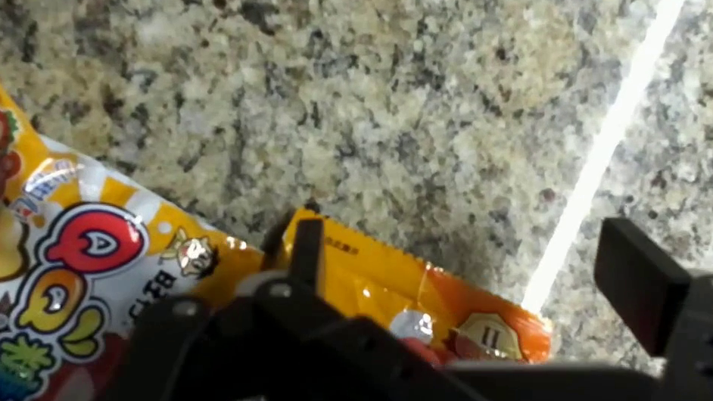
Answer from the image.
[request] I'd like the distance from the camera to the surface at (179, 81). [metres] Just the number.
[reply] 0.18
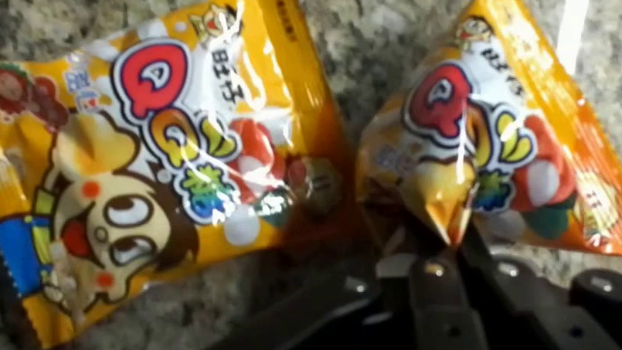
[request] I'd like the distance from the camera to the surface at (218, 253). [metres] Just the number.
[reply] 0.18
